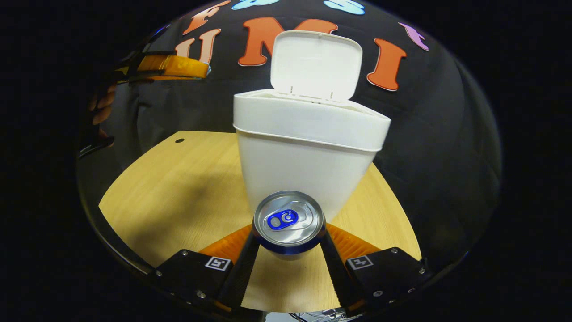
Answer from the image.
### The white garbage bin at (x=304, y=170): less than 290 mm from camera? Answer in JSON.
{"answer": true}

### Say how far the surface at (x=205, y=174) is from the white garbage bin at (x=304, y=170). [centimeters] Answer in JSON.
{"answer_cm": 39.6}

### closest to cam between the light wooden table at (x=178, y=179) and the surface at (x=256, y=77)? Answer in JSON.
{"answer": "light wooden table at (x=178, y=179)"}

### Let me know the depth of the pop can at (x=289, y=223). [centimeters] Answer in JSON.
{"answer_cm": 10.7}

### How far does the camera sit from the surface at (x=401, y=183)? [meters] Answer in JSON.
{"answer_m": 0.614}

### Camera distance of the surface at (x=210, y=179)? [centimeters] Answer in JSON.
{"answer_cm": 42.2}

